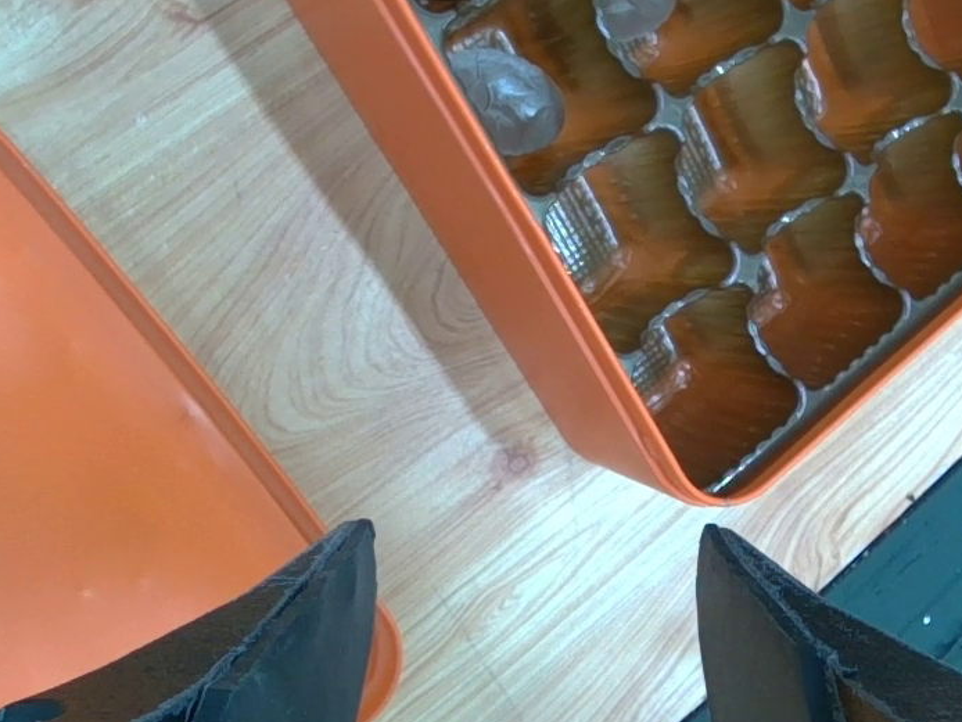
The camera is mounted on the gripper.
Q1. Where would the orange box at column 808, row 225 land, bottom or top, once the image is given a quarter-turn clockwise?
A1. bottom

Q2. If this photo were flipped top-to-bottom, on which side of centre would the orange box at column 808, row 225 be: left or right?
A2. right

